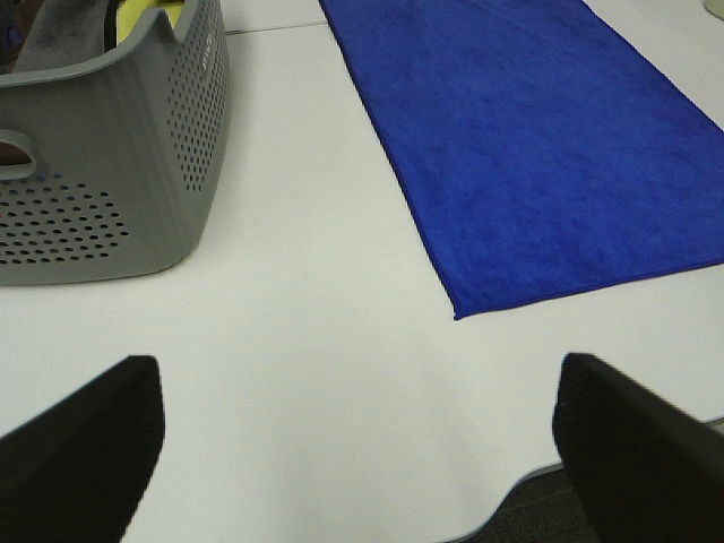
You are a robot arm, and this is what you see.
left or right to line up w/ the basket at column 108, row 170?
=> left
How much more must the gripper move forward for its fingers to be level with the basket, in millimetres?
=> 253 millimetres
